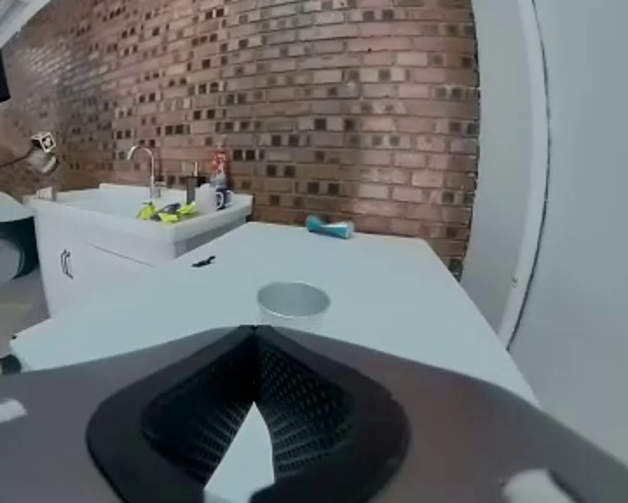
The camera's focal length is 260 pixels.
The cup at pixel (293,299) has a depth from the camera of 28.5 centimetres.
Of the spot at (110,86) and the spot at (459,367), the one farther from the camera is the spot at (110,86).
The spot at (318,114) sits 89.1 centimetres from the camera.
